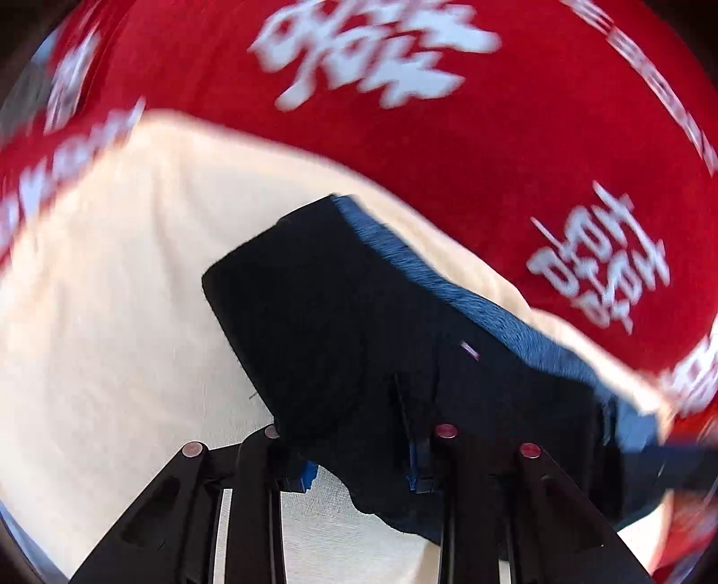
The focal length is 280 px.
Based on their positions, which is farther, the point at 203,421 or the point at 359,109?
the point at 359,109

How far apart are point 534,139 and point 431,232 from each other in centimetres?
14.6

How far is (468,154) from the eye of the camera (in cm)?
22.4

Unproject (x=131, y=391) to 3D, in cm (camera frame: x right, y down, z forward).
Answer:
(-14.3, 5.4, 12.2)

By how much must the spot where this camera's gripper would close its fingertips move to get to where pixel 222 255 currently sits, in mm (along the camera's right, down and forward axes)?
(-99, -71, 48)

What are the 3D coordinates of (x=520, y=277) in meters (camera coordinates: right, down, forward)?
(0.179, -0.031, 0.272)

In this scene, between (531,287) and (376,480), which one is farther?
(531,287)

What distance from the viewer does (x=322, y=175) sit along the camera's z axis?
24.2 centimetres

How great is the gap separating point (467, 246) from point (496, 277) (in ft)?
0.152

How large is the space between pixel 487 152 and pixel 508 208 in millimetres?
61

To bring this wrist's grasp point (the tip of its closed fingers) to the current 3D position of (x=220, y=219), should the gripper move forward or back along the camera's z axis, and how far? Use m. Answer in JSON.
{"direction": "forward", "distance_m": 0.059}

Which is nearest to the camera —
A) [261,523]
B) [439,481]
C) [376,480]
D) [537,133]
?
[261,523]

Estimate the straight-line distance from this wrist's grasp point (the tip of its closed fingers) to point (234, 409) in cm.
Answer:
8.0

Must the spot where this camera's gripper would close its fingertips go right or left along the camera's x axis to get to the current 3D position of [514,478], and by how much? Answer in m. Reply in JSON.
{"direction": "right", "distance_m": 0.044}

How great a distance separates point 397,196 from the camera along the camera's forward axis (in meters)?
0.265

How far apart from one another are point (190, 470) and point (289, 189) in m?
0.223

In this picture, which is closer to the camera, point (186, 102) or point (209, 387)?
point (209, 387)

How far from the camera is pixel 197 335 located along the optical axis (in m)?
0.152

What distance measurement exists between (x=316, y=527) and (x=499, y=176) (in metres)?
0.325

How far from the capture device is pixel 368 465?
0.304 feet

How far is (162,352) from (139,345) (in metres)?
0.019

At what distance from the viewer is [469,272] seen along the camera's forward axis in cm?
25.9

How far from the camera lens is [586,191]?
0.629 feet

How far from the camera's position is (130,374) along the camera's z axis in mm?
125

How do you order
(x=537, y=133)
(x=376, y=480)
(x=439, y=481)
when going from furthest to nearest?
(x=537, y=133) → (x=376, y=480) → (x=439, y=481)

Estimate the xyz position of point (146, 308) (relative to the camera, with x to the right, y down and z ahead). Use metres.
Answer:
(-0.144, 0.002, 0.144)

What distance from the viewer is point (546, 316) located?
273 mm
